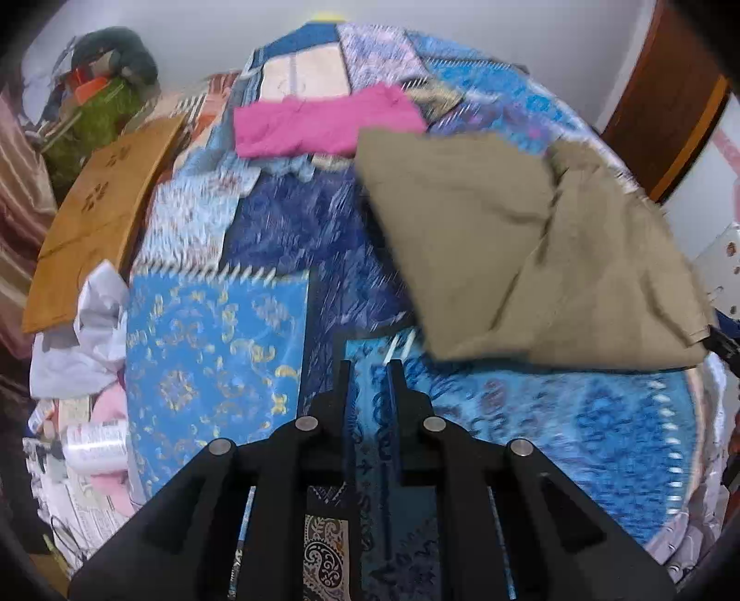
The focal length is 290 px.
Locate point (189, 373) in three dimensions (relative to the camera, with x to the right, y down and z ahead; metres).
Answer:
(-0.129, 0.054, 0.166)

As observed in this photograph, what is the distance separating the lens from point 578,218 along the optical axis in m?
0.135

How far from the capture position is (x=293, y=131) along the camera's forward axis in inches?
13.34

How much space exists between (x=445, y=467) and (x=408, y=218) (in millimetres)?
126

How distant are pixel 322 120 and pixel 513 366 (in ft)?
1.295

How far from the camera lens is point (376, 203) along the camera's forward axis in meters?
0.162

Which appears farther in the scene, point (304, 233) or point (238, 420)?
point (304, 233)

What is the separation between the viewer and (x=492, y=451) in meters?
0.067

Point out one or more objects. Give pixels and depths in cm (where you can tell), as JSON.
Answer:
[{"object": "bedspread", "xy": [213, 352], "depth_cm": 17.6}, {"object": "pink garment", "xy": [324, 123], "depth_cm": 34.7}, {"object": "pants", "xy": [532, 250], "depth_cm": 14.0}, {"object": "wooden board", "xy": [97, 217]}]

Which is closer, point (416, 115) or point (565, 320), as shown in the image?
point (565, 320)

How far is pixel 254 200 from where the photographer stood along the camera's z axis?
0.805 feet

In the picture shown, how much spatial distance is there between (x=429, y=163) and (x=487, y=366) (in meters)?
0.132

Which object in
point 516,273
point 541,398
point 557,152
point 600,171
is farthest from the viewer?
point 557,152

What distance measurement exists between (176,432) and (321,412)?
5.71 inches

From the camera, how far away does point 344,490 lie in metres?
0.114

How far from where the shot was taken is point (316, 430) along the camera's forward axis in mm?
73

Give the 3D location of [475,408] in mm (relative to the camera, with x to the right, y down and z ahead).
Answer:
(46, 49, 114)

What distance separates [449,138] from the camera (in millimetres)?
197
